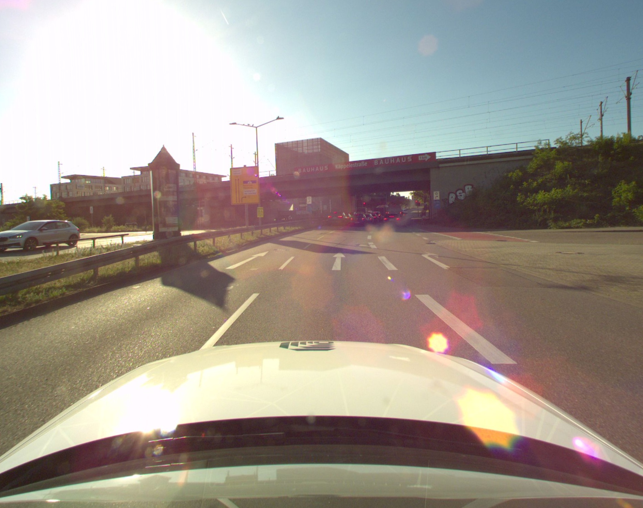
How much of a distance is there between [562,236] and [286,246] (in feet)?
47.4

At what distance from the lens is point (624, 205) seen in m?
22.4

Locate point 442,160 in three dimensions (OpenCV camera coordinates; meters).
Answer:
(12.97, -9.94, 35.54)

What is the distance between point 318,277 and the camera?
8.42 meters

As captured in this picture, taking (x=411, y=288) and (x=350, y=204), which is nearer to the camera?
(x=411, y=288)

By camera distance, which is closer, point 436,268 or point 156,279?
point 156,279

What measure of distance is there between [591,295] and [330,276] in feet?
16.8

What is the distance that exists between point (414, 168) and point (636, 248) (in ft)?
85.6

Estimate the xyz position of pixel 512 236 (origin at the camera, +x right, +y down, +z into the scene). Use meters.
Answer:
(10.41, -0.98, 18.82)

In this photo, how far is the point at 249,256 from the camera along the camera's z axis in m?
12.6

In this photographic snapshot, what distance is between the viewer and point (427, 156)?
36.4 m

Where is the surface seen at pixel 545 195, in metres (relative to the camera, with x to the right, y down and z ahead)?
(15.82, -4.22, 24.19)

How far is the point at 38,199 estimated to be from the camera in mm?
54002

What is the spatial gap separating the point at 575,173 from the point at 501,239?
15195 mm

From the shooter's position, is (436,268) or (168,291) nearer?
(168,291)

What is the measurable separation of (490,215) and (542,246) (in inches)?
558

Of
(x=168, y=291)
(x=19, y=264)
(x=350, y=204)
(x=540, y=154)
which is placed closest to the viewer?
(x=168, y=291)

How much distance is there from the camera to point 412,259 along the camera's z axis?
11382 millimetres

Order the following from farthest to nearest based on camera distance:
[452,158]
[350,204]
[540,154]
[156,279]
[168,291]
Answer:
[350,204]
[452,158]
[540,154]
[156,279]
[168,291]

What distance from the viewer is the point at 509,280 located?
793 centimetres

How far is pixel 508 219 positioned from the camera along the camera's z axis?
86.1ft

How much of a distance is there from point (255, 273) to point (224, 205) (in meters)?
50.9

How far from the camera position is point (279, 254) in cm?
1306
